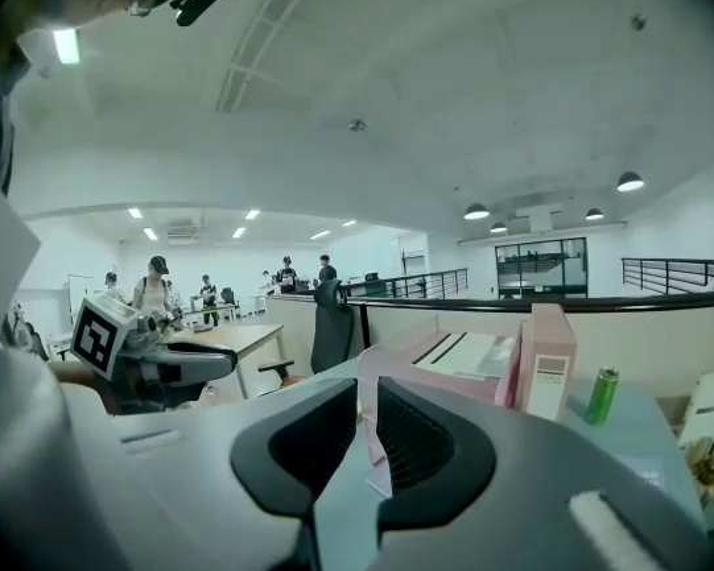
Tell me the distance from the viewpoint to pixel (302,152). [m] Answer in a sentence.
Pixel (302,152) is at a depth of 2.57m.
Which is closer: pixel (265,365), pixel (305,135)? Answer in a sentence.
Of pixel (265,365) and pixel (305,135), the lower depth value goes to pixel (265,365).
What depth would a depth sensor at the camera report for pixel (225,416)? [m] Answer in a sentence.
From the viewpoint of this photo, pixel (225,416) is 0.06m away.
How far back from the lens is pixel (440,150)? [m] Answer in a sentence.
Pixel (440,150) sits 3.18m from the camera.
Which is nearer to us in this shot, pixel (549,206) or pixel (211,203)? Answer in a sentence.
Between pixel (549,206) and pixel (211,203), the one that comes first in depth is pixel (211,203).
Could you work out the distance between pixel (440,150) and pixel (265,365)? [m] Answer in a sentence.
Measured point to point, pixel (440,150) and pixel (265,365) are 4.31m apart.
